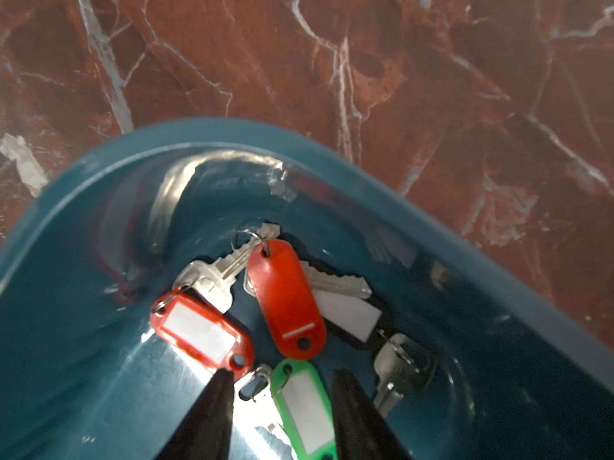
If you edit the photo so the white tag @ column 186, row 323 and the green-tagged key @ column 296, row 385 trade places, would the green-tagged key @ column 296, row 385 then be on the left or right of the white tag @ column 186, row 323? Left.
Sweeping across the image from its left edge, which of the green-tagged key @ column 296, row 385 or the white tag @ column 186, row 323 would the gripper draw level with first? The white tag.
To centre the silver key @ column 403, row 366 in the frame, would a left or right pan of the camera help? Right.
